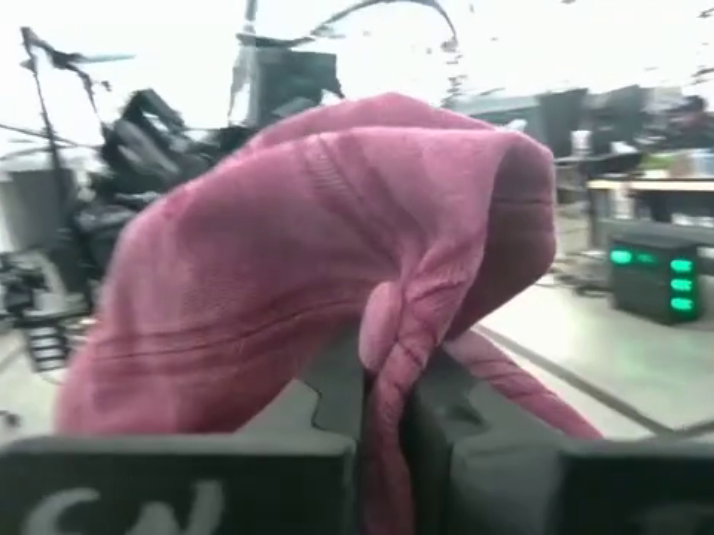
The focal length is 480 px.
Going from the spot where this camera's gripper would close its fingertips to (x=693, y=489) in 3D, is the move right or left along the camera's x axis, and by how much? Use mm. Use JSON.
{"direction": "right", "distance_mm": 21}

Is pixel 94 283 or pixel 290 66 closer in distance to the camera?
pixel 290 66

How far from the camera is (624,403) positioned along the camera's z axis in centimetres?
223.8

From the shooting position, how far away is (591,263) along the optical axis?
152.47 inches

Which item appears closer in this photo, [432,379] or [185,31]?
[432,379]

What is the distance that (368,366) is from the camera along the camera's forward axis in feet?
0.29

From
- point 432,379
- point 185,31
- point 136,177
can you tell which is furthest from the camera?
point 185,31

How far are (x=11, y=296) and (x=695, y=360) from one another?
3117mm

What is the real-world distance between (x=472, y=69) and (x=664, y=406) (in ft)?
9.79

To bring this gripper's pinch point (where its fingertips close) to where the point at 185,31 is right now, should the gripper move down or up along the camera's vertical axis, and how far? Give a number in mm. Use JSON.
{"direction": "up", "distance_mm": 1822}

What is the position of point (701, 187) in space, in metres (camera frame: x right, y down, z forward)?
(1.843, -0.428, 2.699)

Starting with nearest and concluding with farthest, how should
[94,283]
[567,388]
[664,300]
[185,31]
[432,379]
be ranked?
[432,379]
[94,283]
[567,388]
[664,300]
[185,31]

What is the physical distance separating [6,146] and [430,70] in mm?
3564

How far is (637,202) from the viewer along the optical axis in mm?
3327

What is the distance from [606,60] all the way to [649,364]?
8.227ft

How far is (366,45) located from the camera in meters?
3.97

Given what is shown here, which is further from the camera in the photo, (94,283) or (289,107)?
(94,283)

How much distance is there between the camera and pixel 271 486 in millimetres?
34

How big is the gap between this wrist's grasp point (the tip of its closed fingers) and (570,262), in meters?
4.24

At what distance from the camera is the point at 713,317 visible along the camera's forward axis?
2.97 meters

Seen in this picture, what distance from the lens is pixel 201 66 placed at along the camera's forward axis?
3.69m

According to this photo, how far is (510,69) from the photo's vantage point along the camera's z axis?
4.04 m

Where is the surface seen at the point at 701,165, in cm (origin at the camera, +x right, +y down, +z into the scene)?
(197.8, -58.8, 289.5)

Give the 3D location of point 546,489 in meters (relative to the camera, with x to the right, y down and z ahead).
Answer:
(0.015, 0.018, 0.041)

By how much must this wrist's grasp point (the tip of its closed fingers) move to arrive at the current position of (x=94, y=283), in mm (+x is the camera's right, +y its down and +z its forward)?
(-320, 1, 452)

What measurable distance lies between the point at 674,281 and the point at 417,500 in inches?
133.45

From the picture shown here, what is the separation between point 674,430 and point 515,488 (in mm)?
2412
